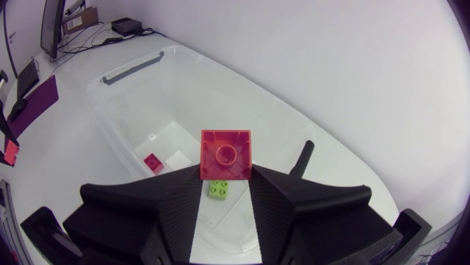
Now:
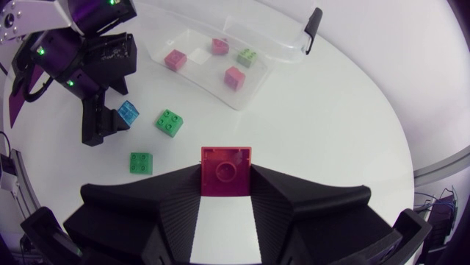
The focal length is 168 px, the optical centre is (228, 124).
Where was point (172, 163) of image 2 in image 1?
hidden
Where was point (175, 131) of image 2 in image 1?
hidden
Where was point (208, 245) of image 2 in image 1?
out of view
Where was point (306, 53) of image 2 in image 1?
hidden
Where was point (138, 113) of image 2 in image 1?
hidden
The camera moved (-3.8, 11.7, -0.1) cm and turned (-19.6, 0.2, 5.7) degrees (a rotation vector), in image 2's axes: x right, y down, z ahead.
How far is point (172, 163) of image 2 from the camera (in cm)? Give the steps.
Same point in image 1: hidden, so can't triangulate
Depth ≈ 24.1 cm
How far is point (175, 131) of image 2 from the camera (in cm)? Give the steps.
Same point in image 1: hidden, so can't triangulate
Depth ≈ 25.2 cm
